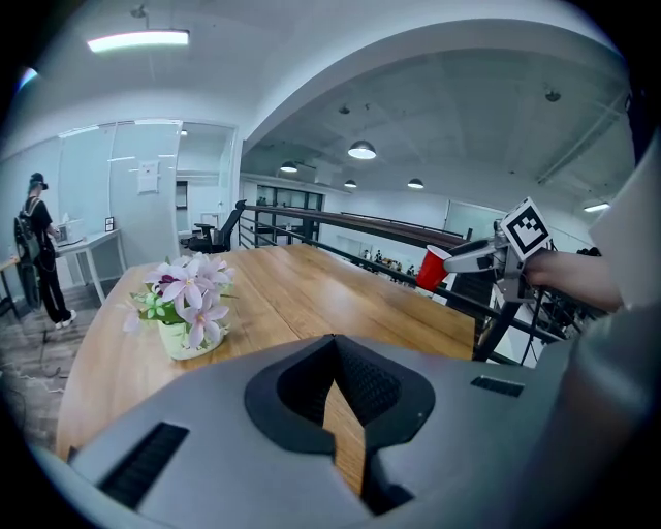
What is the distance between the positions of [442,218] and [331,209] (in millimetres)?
4524

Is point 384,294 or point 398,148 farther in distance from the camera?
point 398,148

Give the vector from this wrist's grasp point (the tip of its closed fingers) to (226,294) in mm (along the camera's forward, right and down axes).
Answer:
(166, -216, 12)

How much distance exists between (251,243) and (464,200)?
6068 mm

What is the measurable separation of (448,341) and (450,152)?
17.216 feet

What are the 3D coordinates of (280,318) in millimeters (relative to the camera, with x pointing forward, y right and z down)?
(362, -124, 139)

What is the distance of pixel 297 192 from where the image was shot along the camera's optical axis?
610.3 cm

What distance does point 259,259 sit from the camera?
692mm

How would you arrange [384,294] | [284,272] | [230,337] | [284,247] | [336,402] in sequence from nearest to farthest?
[336,402] < [230,337] < [384,294] < [284,272] < [284,247]

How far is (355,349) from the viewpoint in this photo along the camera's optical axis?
8.4 cm

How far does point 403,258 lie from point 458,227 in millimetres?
2293

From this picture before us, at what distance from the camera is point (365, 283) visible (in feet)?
1.968

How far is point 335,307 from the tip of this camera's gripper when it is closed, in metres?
0.335

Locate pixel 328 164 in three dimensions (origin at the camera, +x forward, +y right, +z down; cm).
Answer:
(537.6, -6.4, -372.1)

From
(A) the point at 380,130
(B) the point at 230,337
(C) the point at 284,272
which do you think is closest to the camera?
(B) the point at 230,337

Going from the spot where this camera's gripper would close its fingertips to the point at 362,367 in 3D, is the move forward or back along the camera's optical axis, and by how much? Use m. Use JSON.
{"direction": "back", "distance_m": 0.034}

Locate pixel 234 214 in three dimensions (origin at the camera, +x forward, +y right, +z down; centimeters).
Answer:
(215.0, -148.6, -74.7)

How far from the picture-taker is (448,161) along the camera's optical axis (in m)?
3.593

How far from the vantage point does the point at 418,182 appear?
14.689 ft

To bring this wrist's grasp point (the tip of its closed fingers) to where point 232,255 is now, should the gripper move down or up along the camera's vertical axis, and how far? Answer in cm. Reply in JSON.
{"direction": "up", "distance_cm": 8.6}

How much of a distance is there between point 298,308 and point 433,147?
5.191 metres

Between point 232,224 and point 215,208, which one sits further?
point 215,208

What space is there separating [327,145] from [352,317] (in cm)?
551.2

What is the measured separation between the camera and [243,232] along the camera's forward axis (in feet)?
9.962

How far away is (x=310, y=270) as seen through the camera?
26.02 inches

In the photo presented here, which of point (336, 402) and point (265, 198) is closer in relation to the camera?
point (336, 402)

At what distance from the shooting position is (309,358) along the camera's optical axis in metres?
0.080
